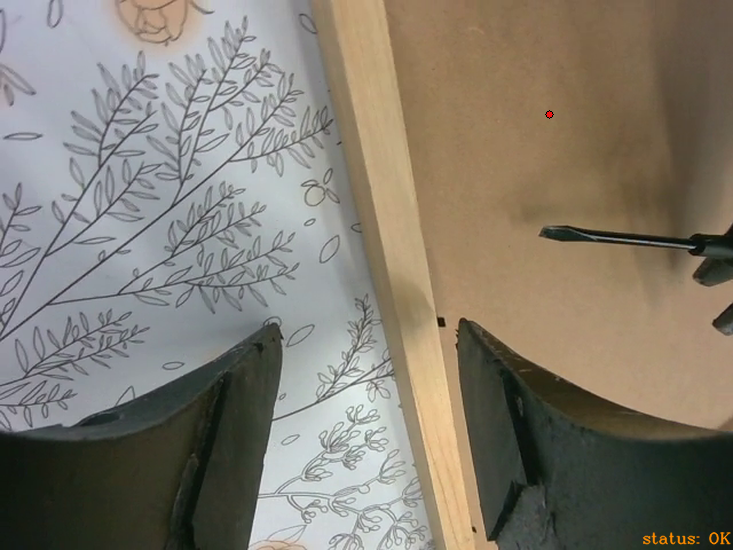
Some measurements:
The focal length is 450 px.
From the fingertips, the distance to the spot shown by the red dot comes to 10.6 centimetres.
